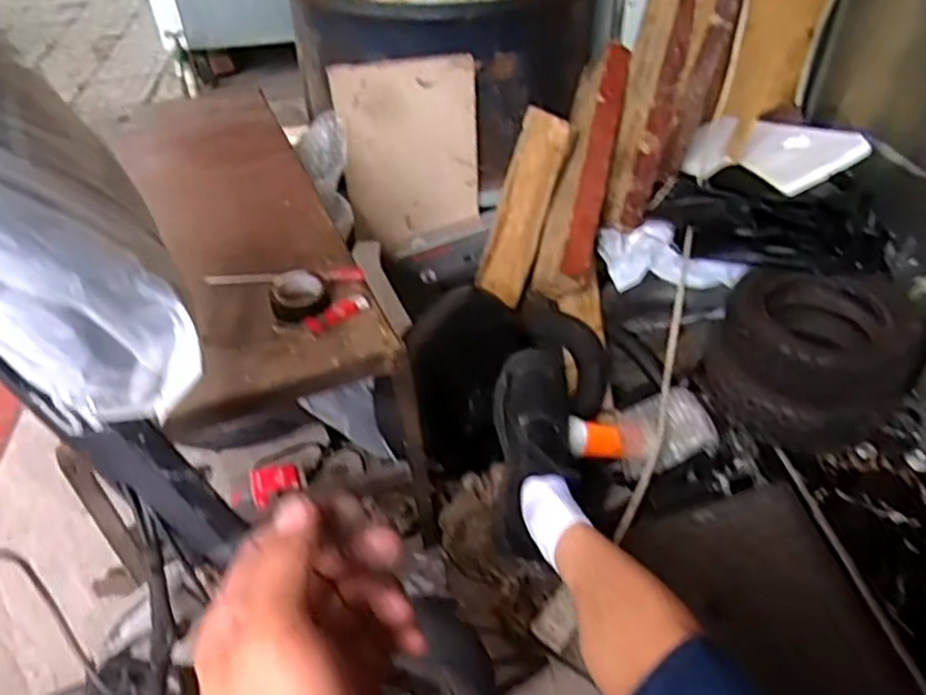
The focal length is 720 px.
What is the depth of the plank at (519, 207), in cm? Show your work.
Opposite edges: (553, 114), (495, 295)
Real span ≈ 33.6 cm
Apparent span = √((553 − 495)² + (295 − 114)²) = 190 px
Distance = focal length × real span ÷ apparent span = 720 × 33.6 ÷ 190 = 127.3 cm
